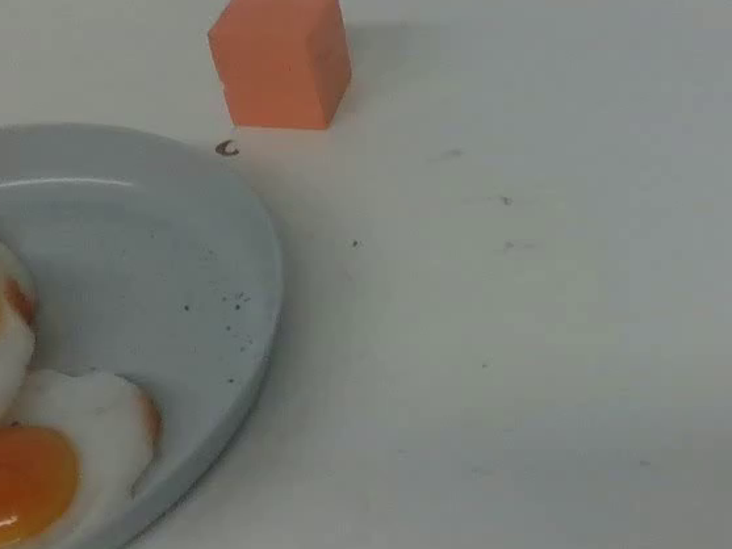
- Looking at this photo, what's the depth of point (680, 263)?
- 34.1 centimetres
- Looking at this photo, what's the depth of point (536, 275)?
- 34.7 centimetres
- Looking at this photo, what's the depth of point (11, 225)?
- 39.5 centimetres
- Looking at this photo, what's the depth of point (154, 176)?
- 39.1 centimetres
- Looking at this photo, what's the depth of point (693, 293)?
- 33.1 centimetres
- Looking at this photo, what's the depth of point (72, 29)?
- 49.1 centimetres
